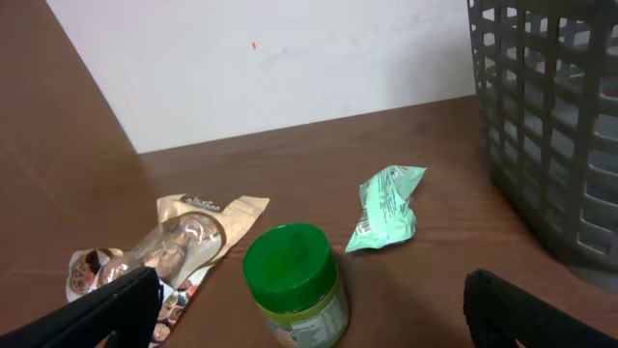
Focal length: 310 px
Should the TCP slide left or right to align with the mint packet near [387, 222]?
right
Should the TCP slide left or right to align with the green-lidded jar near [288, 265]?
left
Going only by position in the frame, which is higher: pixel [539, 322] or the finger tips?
The finger tips.
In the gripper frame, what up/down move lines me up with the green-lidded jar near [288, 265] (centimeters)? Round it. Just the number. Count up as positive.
-8
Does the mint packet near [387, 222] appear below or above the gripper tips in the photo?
Above.
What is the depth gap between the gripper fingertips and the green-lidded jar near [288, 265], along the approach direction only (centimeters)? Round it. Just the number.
10
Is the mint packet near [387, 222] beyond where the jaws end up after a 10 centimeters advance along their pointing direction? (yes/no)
Yes.
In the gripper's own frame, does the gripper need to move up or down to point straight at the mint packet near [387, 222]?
down
